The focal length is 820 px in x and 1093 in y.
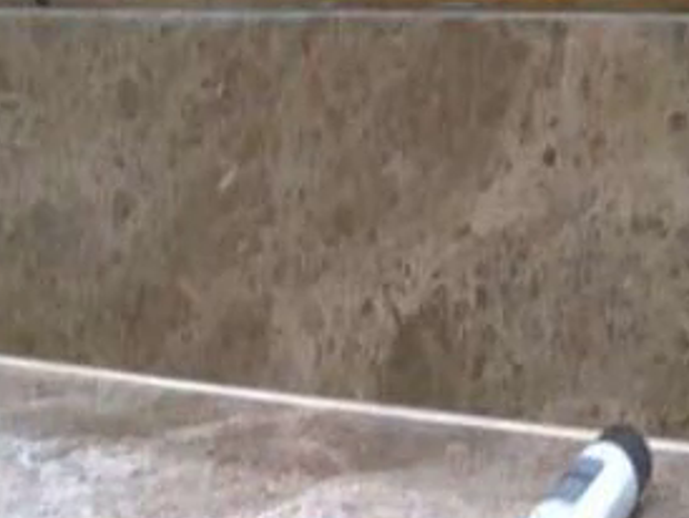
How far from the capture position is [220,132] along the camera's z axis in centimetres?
35.0

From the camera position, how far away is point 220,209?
1.169ft

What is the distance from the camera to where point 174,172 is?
0.360 meters

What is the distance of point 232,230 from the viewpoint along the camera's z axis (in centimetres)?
35.6

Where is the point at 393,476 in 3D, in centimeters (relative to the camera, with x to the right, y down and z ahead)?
(1.9, 6.1, 30.2)

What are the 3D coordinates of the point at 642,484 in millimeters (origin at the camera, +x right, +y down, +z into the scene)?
(100, 57, 262)

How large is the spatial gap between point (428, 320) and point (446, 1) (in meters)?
0.094

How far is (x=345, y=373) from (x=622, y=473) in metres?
0.131

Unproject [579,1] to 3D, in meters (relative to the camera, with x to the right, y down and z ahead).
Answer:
(0.085, -0.069, 0.290)

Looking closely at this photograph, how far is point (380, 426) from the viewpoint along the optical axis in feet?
1.096

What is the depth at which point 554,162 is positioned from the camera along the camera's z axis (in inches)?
11.89

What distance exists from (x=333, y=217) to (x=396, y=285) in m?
0.033

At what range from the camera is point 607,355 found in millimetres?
308

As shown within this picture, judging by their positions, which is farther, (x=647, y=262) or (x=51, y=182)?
(x=51, y=182)

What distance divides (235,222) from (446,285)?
93mm

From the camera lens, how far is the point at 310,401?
357 mm

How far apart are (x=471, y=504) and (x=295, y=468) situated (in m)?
0.070

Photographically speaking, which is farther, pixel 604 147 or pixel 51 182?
pixel 51 182

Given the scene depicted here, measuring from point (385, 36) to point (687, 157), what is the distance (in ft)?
0.385

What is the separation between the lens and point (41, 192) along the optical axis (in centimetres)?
38.6
